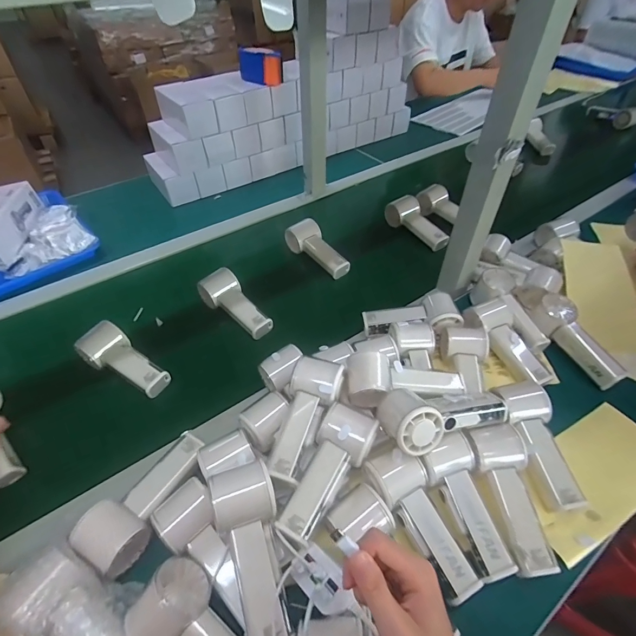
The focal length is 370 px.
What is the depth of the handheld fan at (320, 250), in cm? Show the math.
Edges: (293, 224), (338, 279)
Physical span ≈ 14.1 cm
Span in the image = √((338 - 293)² + (279 - 224)²) = 71 px
Distance from the camera = focal length · physical span / span in the image = 370 · 14.1 / 71 = 73.5 cm
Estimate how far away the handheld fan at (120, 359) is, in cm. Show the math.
Edges: (87, 332), (158, 395)
Physical span ≈ 14.1 cm
Span in the image = √((158 - 87)² + (395 - 332)²) = 95 px
Distance from the camera = focal length · physical span / span in the image = 370 · 14.1 / 95 = 54.9 cm
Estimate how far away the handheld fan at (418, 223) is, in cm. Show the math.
Edges: (393, 201), (436, 251)
Physical span ≈ 14.1 cm
Span in the image = √((436 - 393)² + (251 - 201)²) = 66 px
Distance from the camera = focal length · physical span / span in the image = 370 · 14.1 / 66 = 79.0 cm
